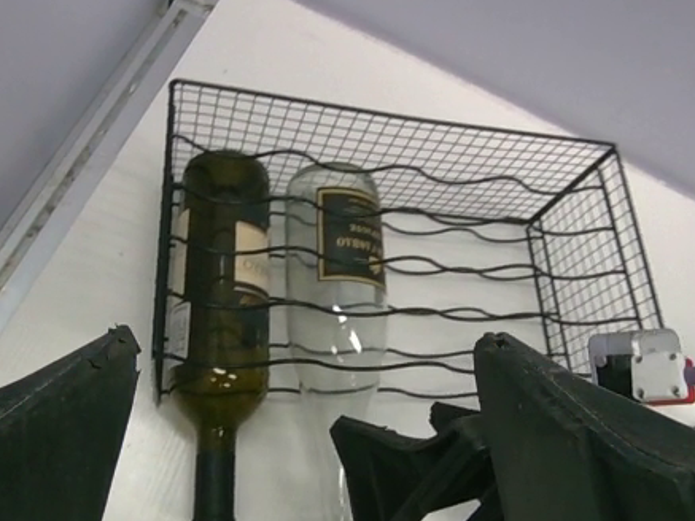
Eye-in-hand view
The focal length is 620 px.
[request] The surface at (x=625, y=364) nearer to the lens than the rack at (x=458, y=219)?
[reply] Yes.
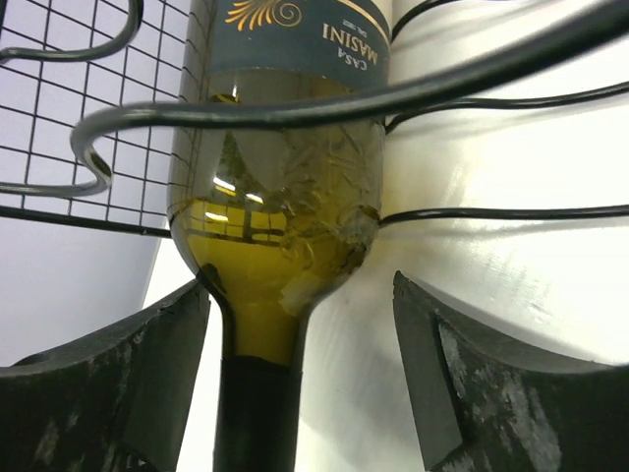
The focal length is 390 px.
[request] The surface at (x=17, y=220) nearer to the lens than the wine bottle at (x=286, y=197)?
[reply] No.
